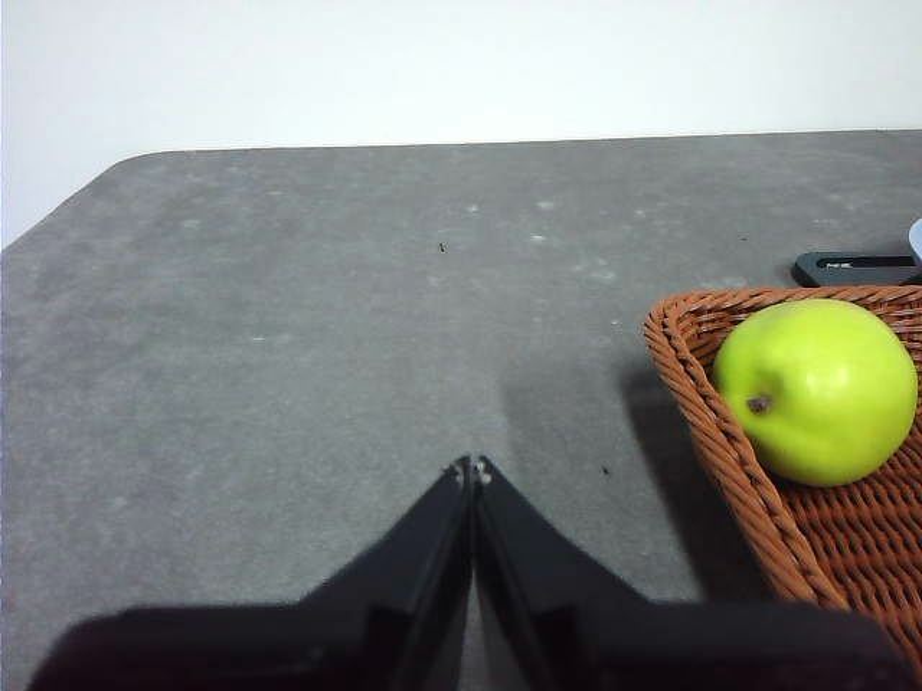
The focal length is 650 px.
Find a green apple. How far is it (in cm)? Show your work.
Location: (817, 382)
Endpoints: (773, 305), (872, 471)
Size in the image = √((872 - 773)² + (471 - 305)²) = 193 px
Real size ≈ 7.1 cm
Distance from the camera = focal length · real size / size in the image = 650 · 7.1 / 193 = 23.9 cm
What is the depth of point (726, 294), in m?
0.306
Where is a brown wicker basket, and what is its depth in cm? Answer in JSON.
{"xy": [840, 546], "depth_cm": 24.5}
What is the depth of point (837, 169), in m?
0.648
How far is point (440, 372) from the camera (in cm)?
36.5
